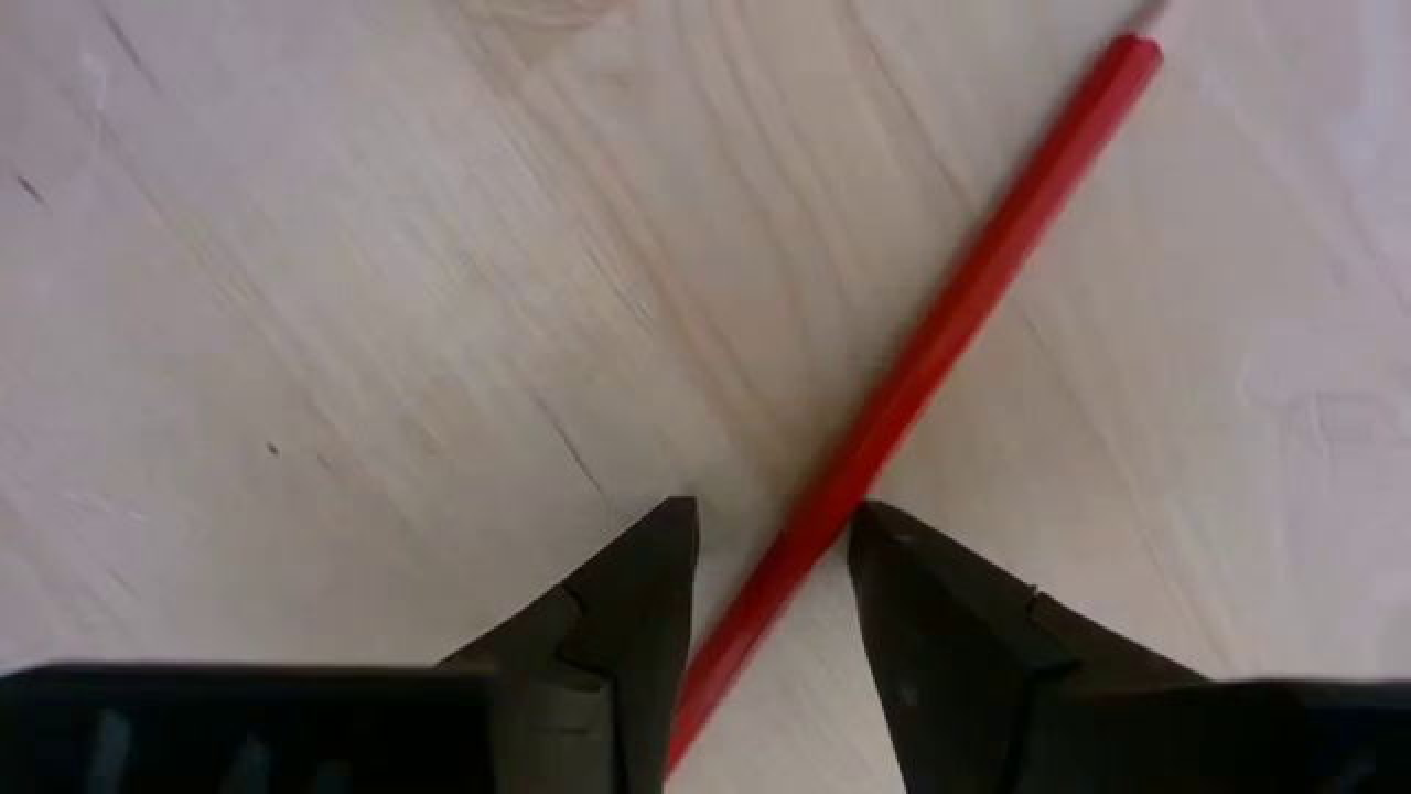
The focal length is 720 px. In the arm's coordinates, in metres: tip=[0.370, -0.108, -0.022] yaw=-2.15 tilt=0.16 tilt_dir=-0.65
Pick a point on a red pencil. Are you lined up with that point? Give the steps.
Red pencil: pixel (1125, 69)
Spot straight below the gripper: (778, 528)
Error right in the image ~ 0.036 m
Error up in the image ~ 0.062 m
Image right, in the arm's axes = (cos(yaw), sin(yaw)) = (cos(-2.15), sin(-2.15)) = (-0.547, -0.837)
Image up, in the arm's axes = (-sin(yaw), cos(yaw)) = (0.837, -0.547)
Move = error right * image right + error up * image up = 0.036 * (-0.547, -0.837) + 0.062 * (0.837, -0.547) = (0.032, -0.064) m
Target = tip + move = (0.370, -0.108) + (0.032, -0.064) = (0.402, -0.172) m
Length of the move = sqrt(0.032**2 + (-0.064)**2) = 0.072 m
Lined up (within 0.02 m)? 0.072 >= 0.02, so no
